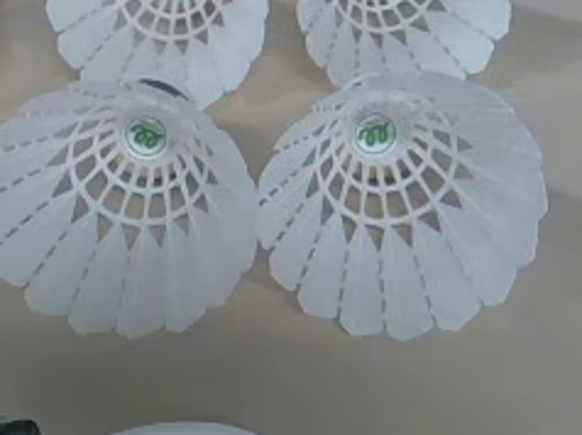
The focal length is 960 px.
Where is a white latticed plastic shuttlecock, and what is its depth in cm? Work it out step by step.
Pixel: (121, 201)
Edge pixels: (116, 84), (116, 331)
Apparent size = 331 - 84 = 247 px
Actual size: about 6.0 cm
Depth = focal length * actual size / apparent size = 960 * 6.0 / 247 = 23.3 cm
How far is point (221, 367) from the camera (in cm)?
21.3
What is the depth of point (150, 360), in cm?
21.6
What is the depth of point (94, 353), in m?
0.217
